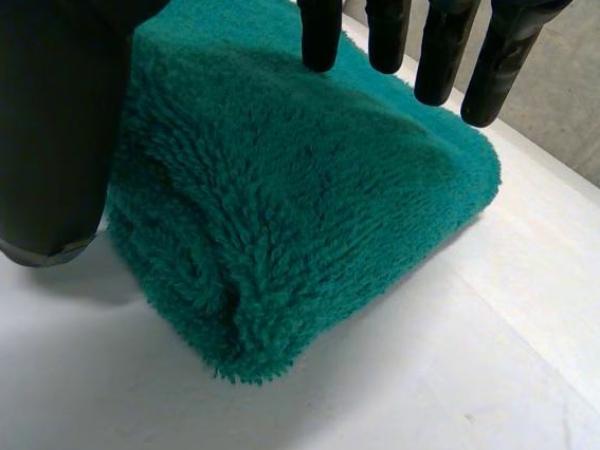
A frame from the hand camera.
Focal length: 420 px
Question: Find which of the spot at pixel 535,333 and the spot at pixel 505,257 lies farther from the camera.
Answer: The spot at pixel 505,257.

Question: Can you tell me whether the spot at pixel 595,308 or the spot at pixel 587,49 is closer to the camera?
Answer: The spot at pixel 595,308.

Question: Is the spot at pixel 454,247 located more distant from the camera compared to the spot at pixel 420,5?
Answer: No.

Question: Find out if the spot at pixel 599,317 is farther than 0.5 metres from the camera
Answer: No.

